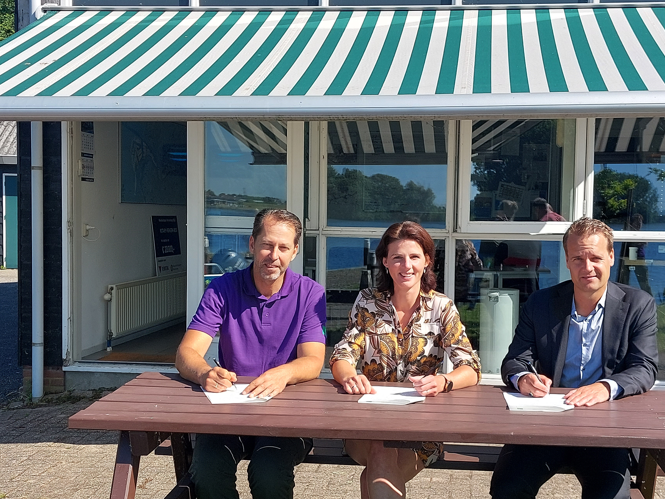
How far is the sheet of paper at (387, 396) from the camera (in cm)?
310.2
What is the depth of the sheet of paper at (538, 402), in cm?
300.8
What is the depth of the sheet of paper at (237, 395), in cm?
308.0
